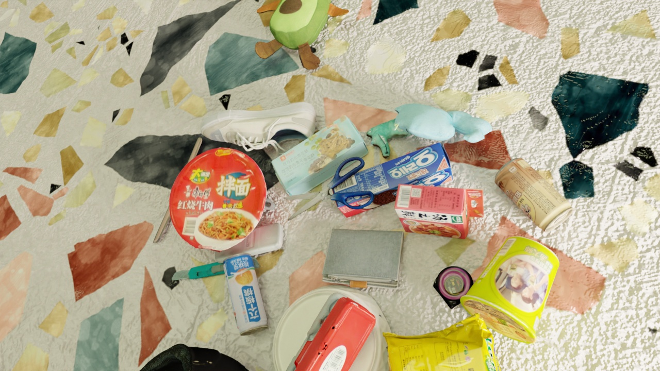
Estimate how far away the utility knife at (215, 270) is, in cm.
89.9
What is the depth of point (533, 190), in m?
0.716
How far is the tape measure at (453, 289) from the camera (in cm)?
73.7
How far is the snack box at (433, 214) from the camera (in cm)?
75.1
